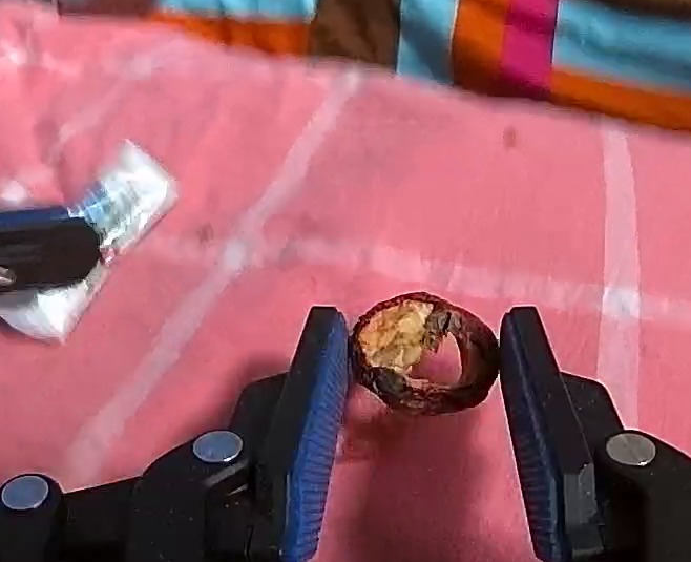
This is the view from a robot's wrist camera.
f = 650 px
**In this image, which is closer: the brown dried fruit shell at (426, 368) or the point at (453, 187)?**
The brown dried fruit shell at (426, 368).

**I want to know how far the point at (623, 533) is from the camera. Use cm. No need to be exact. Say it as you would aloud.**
Seven centimetres.

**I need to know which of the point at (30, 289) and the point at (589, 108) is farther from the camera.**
The point at (589, 108).

